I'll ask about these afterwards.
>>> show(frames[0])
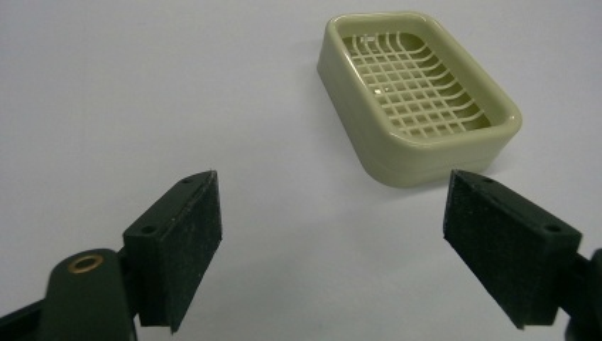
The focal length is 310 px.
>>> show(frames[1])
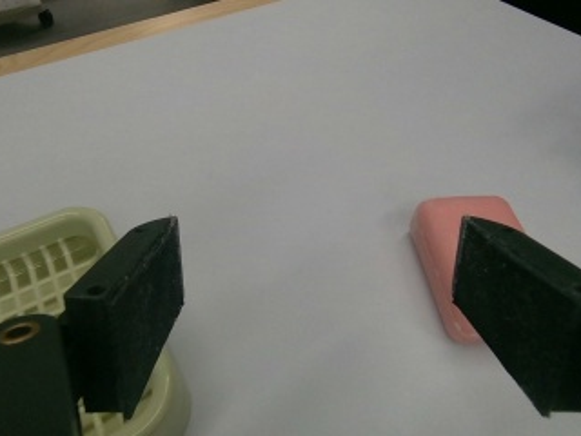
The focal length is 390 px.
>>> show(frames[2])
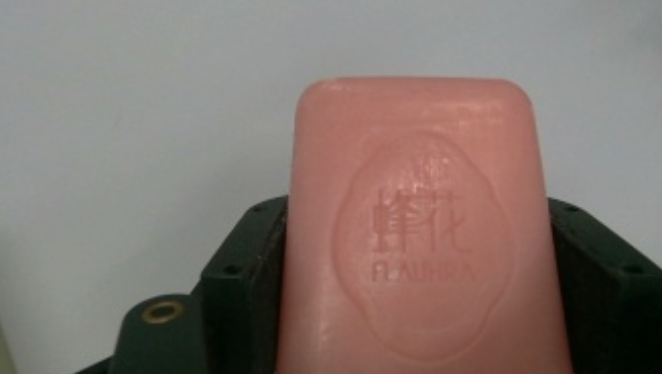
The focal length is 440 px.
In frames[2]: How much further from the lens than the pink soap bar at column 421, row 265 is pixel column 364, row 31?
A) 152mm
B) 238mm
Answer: A
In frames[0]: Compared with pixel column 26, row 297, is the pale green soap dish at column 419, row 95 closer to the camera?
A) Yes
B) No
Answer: B
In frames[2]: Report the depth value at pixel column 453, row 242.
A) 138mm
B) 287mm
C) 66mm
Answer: C
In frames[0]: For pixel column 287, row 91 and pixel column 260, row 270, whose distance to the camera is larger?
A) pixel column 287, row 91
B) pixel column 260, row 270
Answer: A
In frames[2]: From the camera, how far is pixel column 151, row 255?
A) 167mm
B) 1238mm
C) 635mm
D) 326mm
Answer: A
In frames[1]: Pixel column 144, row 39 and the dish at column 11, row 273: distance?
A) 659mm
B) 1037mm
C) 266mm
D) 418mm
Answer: C
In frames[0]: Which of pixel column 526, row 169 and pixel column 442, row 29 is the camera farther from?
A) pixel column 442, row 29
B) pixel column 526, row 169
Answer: A
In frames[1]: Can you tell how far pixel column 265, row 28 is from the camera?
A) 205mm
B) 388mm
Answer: B
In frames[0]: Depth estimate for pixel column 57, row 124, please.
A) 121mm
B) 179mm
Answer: B
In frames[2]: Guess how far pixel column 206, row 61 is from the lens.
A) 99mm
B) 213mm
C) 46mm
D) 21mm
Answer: B
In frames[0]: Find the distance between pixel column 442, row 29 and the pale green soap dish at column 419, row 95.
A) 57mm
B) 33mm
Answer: A
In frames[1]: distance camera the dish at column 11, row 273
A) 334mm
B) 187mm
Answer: B
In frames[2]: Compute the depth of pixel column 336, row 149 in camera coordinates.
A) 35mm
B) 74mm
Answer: B
